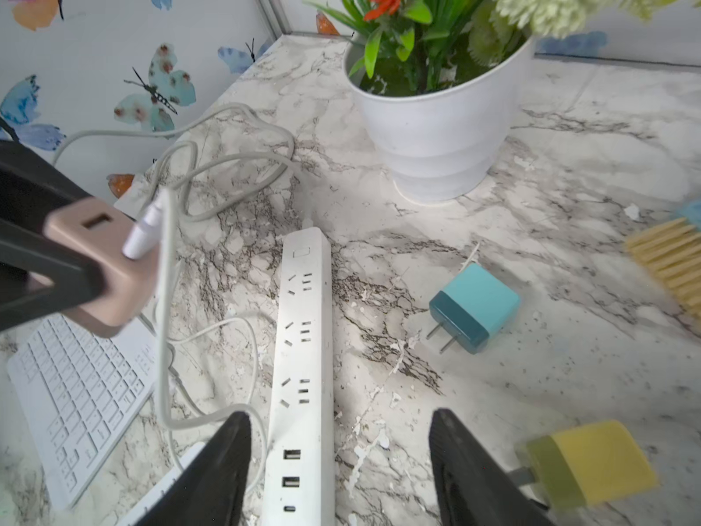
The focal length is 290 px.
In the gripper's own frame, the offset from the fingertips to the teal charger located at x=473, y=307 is 94 millimetres right, 27 millimetres down and 102 millimetres forward.
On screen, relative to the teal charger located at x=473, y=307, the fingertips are lower.
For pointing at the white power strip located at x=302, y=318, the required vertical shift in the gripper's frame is down.
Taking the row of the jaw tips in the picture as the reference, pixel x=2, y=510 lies below it.
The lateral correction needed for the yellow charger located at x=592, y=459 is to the right.
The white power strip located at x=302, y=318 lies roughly 146 millimetres from the fingertips.
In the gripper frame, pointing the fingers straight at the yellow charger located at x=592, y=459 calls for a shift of 120 millimetres right and 50 millimetres down.
